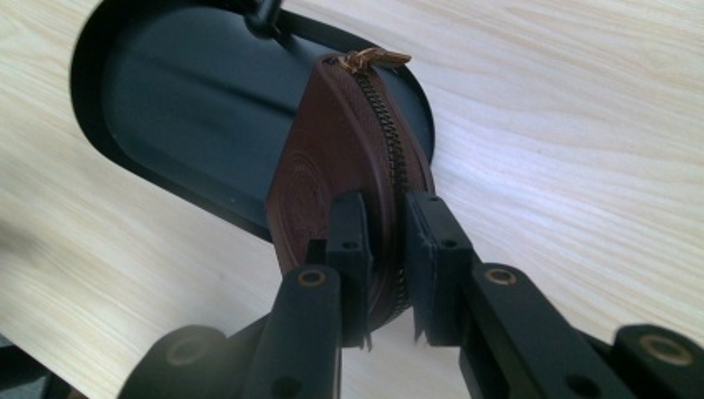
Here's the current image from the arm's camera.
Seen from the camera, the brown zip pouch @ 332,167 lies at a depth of 13 centimetres.
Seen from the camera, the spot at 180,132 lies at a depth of 30 centimetres.
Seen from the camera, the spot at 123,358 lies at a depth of 30 centimetres.
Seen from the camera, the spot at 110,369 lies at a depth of 30 centimetres.
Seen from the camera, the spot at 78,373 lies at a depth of 31 centimetres.
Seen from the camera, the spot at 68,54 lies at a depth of 32 centimetres.
